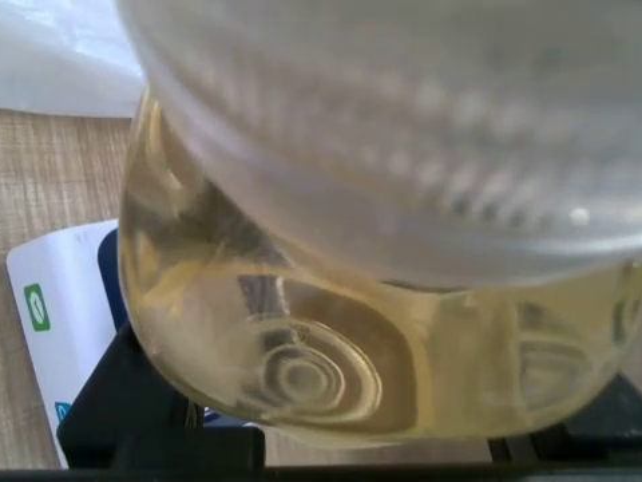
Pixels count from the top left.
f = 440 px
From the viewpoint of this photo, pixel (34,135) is 17 cm away.
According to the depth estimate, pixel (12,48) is 14 cm from the camera.
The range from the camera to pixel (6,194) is 16 cm.
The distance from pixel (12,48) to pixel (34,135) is 4 cm.
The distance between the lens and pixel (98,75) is 17 cm.
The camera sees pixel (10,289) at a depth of 15 cm.
